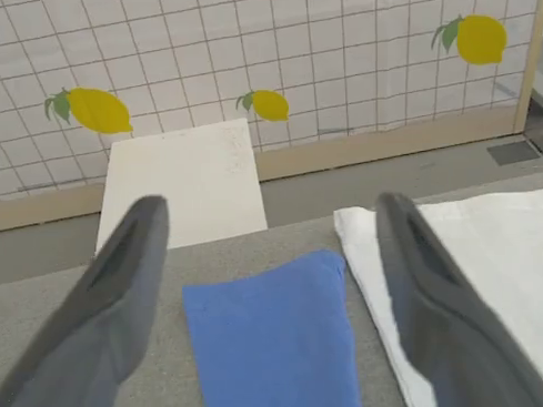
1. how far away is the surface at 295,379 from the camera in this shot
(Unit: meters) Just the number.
0.282
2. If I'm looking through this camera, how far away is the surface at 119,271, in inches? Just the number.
3.6
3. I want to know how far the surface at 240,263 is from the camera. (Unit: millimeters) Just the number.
354
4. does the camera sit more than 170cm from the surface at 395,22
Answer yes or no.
no
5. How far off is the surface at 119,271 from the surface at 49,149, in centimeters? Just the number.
81.4
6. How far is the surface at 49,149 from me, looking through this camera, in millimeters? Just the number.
832
